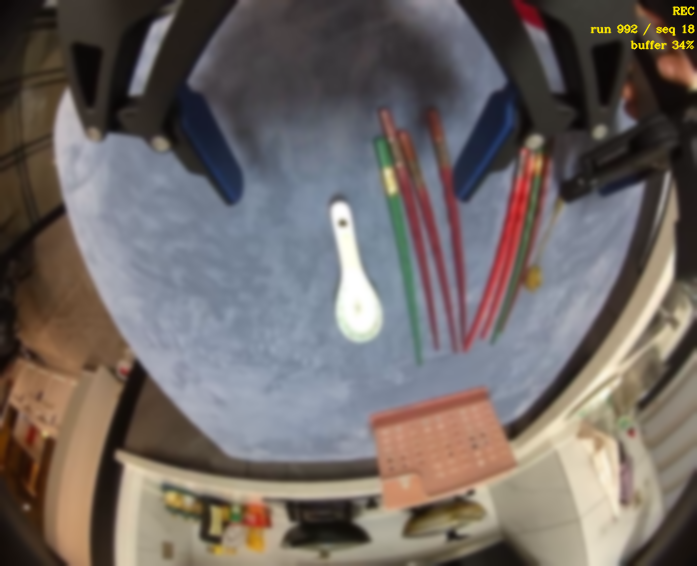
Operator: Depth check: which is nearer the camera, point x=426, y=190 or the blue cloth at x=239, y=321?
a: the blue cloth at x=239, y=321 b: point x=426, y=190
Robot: b
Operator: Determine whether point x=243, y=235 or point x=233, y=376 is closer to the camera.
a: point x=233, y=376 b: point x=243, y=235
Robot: b
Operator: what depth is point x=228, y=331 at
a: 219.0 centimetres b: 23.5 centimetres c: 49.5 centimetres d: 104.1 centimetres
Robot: b
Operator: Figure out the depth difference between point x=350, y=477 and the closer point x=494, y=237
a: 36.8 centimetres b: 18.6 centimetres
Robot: a
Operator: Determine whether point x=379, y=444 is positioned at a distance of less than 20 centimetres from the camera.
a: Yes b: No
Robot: b
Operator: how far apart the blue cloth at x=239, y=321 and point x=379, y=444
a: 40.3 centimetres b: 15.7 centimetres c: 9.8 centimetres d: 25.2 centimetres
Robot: d
